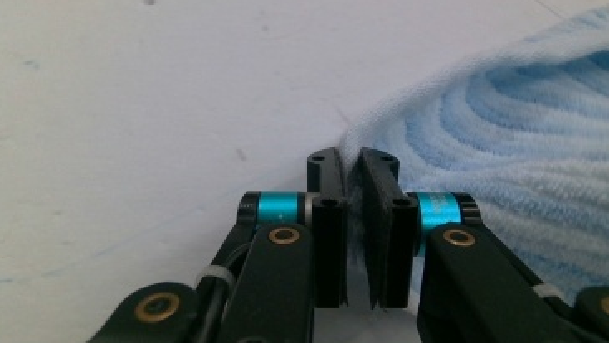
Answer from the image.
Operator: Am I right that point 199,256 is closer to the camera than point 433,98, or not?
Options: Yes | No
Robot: Yes
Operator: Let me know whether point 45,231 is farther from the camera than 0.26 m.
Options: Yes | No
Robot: No
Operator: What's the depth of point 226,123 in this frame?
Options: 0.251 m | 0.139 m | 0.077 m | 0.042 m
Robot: 0.139 m
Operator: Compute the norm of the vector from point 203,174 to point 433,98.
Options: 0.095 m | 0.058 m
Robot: 0.095 m
